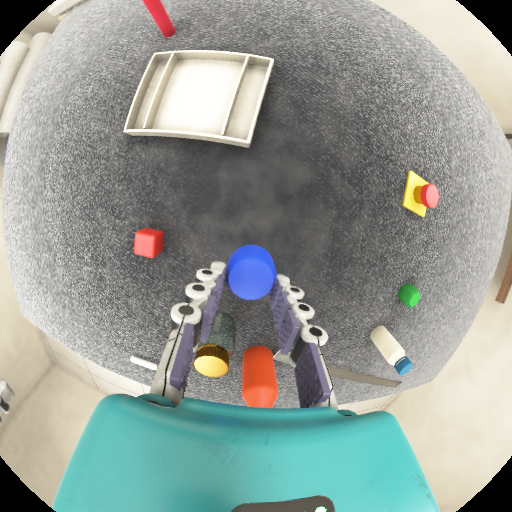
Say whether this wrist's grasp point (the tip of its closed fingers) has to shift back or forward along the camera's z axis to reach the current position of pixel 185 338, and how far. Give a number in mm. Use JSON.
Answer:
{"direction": "back", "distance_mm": 76}

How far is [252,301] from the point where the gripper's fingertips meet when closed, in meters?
0.157

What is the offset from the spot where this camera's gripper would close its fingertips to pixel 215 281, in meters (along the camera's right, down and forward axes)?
(-0.022, -0.009, -0.015)

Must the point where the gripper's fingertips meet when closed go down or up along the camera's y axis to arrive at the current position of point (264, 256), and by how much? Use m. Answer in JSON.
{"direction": "up", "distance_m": 0.026}

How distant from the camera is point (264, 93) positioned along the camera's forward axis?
0.203 metres

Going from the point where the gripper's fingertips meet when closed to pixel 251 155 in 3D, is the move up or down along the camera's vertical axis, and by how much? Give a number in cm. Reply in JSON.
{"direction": "up", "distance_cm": 15.8}

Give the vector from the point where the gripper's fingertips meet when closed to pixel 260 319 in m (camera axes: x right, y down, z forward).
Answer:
(0.013, 0.077, 0.162)

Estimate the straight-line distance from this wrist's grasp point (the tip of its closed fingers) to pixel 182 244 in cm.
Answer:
16.0

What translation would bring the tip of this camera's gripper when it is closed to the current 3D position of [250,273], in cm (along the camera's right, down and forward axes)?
(0.2, -1.4, -0.3)

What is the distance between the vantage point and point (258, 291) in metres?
0.149

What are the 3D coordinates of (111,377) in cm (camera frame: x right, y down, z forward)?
(-159.2, 133.9, 144.4)

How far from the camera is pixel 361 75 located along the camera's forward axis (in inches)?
7.36

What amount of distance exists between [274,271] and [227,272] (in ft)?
0.117

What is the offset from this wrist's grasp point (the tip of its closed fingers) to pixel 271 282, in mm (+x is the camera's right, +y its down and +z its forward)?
(17, -7, 0)

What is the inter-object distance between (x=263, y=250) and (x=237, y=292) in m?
0.040

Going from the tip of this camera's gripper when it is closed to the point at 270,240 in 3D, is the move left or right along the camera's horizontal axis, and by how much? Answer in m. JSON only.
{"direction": "right", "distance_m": 0.026}

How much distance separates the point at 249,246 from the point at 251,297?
0.136 ft

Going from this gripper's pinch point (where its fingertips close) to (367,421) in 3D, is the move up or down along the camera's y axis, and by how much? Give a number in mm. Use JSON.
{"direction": "down", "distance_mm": 17}

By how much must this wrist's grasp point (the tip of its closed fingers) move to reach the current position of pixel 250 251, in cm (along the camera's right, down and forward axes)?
(0.2, -3.0, 0.0)

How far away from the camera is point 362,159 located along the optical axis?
9.26 inches
